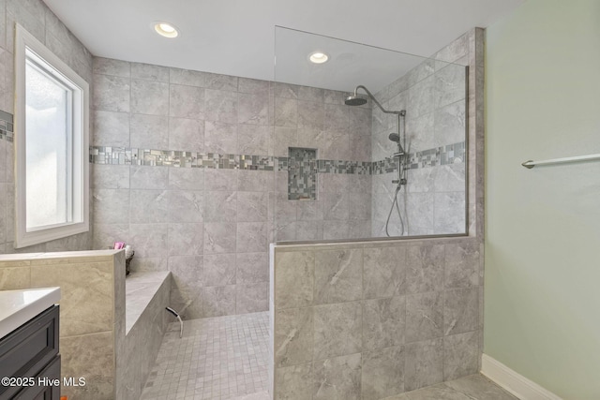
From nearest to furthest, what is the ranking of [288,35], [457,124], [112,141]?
[288,35], [457,124], [112,141]

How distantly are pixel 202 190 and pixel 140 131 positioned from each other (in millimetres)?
805

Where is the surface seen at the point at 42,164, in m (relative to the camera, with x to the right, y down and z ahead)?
(-1.85, -0.26, 1.93)

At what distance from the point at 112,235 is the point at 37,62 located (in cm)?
147

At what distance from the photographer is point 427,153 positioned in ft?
6.57

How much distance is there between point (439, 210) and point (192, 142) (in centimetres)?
234

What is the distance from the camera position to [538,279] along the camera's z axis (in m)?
1.60

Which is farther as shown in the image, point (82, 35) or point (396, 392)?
point (82, 35)

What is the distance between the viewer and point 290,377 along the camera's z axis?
150 centimetres

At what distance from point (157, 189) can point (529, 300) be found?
3.07m

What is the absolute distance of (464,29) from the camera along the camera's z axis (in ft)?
6.49

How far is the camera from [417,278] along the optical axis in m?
1.76

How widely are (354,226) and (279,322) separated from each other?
74 centimetres

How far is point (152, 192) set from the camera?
2.62 metres

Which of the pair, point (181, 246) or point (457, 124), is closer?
point (457, 124)

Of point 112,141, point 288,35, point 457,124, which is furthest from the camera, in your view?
point 112,141

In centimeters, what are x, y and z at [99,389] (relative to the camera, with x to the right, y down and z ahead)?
(-94, 89, 126)

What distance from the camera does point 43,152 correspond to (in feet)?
6.33

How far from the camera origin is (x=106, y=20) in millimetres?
1962

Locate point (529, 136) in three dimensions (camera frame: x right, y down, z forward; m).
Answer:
(1.41, -0.39, 1.65)

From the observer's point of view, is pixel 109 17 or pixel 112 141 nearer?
pixel 109 17

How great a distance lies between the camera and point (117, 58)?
8.25 feet

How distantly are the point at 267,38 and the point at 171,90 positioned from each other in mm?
1153
